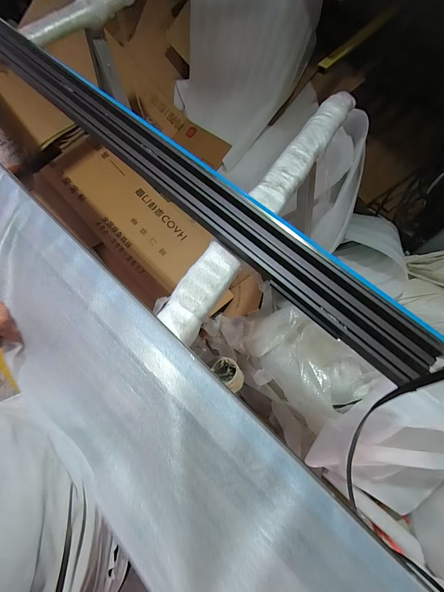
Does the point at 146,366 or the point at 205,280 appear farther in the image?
the point at 205,280

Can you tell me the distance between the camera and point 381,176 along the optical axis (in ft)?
5.37

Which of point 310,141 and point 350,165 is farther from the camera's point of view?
point 350,165

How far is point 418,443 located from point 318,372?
40.8 cm

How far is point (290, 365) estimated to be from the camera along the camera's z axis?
1.25 meters

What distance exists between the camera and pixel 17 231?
54.3 centimetres

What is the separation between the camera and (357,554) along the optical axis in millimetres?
362

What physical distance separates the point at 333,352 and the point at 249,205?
2.814 feet

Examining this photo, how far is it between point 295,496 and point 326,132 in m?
0.88

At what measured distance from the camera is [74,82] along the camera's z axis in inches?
33.32

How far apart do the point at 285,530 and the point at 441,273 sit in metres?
1.24

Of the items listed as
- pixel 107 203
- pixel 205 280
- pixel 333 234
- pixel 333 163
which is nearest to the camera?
pixel 205 280

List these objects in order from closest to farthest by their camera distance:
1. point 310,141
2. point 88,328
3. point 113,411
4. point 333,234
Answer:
point 113,411, point 88,328, point 310,141, point 333,234

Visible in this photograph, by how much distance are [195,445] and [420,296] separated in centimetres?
117.2

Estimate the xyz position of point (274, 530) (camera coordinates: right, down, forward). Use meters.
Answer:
(0.067, 0.309, 0.363)

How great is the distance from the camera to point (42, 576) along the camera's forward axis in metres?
0.23

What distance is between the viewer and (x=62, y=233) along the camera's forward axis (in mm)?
550

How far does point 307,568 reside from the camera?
13.62 inches

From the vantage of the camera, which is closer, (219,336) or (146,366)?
(146,366)

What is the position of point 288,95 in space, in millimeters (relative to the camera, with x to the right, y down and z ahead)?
(327, -1012, 1550)

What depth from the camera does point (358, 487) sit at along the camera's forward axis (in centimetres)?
113.3

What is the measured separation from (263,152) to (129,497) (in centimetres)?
161.2

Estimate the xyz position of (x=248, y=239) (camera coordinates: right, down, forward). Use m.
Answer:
(0.058, -0.127, 0.678)
